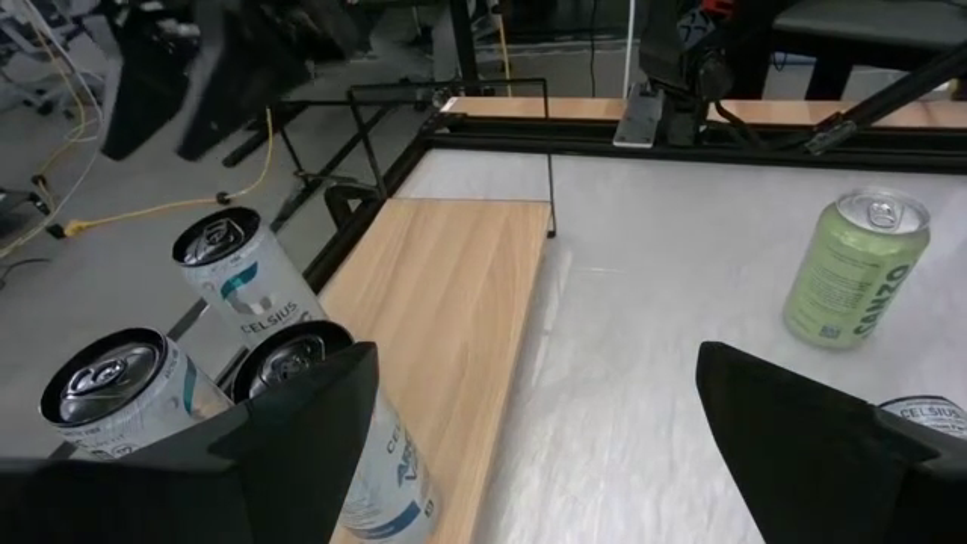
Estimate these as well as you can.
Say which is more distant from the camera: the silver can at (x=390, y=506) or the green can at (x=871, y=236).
green can
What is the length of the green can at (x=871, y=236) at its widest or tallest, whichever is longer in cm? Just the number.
12.8
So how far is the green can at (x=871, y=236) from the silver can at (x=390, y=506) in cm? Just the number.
35.1
